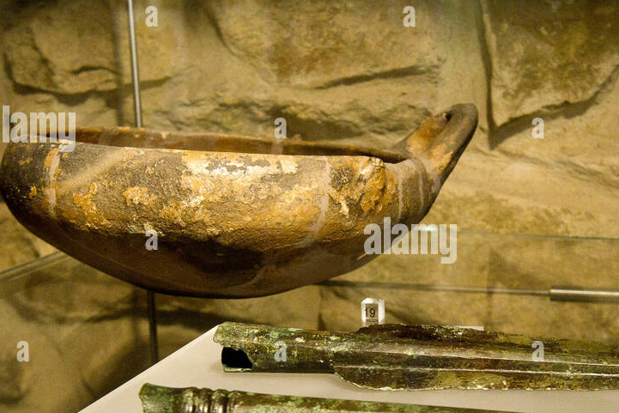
The real-world width of the bowl handle is close to 0.025 m.
The distance from the camera to the bowl handle is 0.720 m.
Measured from the camera, the ancient clay bowl is 0.595 m away.
